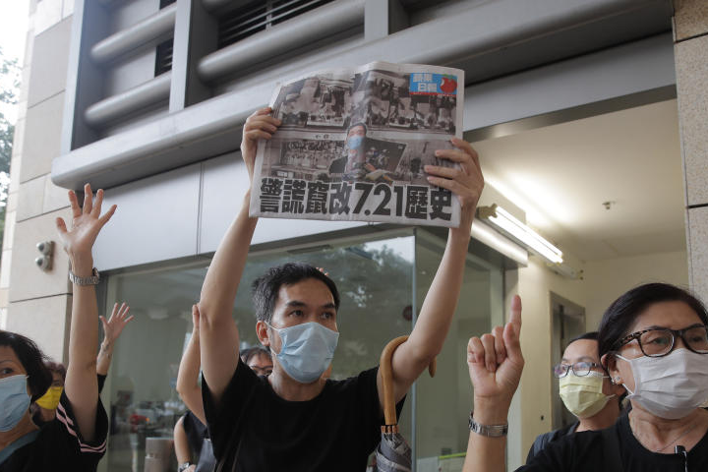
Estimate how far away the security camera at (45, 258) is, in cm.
566.8
